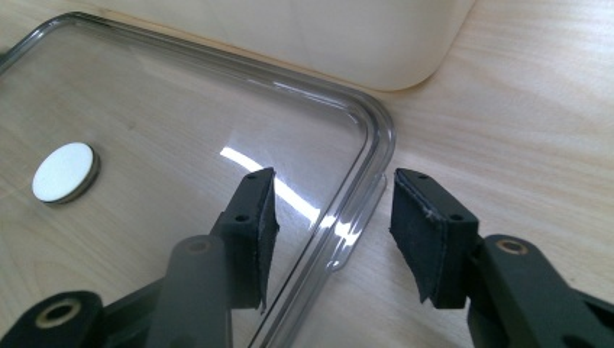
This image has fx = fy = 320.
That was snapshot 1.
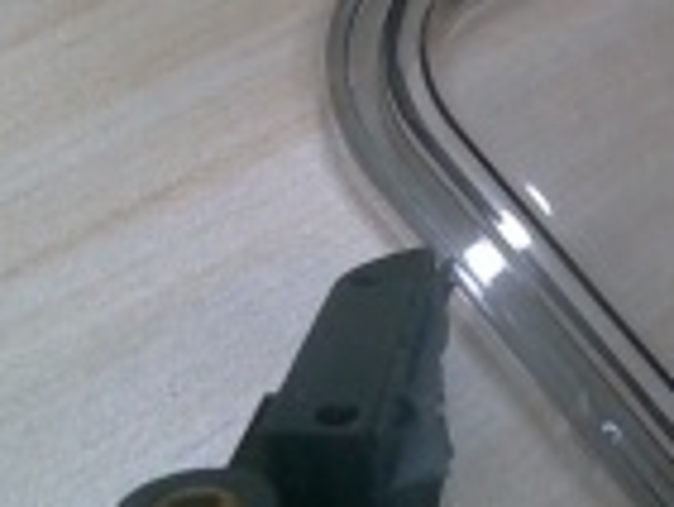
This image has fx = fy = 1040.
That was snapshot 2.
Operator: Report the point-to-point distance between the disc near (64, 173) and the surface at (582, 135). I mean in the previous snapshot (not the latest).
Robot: 24.3 cm
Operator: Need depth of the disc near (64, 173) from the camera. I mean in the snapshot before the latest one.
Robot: 16.5 cm
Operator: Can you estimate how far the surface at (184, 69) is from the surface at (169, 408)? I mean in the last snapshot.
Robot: 4.5 cm
